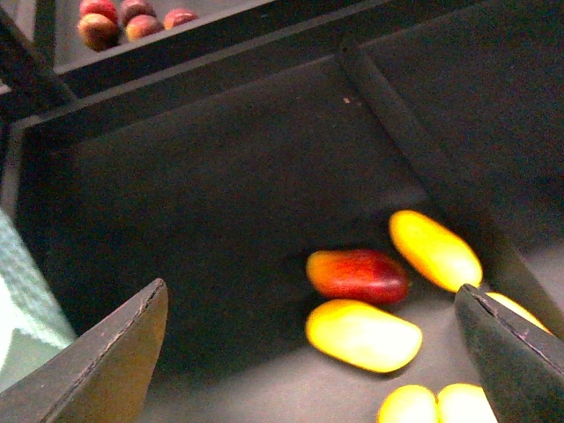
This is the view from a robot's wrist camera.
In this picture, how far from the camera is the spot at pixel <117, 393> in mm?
75 mm from the camera.

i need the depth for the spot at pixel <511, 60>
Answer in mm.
The camera is 629 mm from the spot at pixel <511, 60>.

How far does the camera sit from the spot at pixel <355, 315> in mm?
Roughly 388 mm.

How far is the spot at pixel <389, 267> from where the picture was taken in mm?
416 mm from the camera.

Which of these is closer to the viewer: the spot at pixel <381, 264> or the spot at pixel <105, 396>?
The spot at pixel <105, 396> is closer.

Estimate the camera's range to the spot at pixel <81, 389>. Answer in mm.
Depth: 63 mm.

